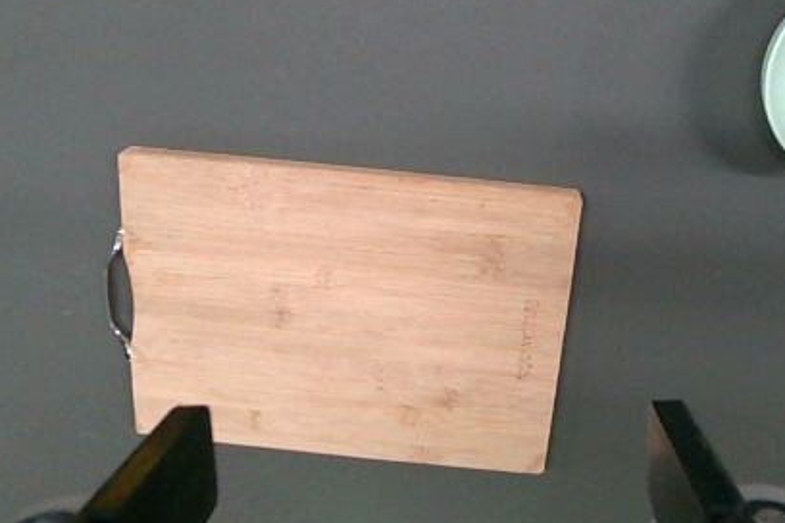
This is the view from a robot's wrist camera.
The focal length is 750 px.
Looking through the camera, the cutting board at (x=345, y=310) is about 55 centimetres away.
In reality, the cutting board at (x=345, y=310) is 32 centimetres wide.
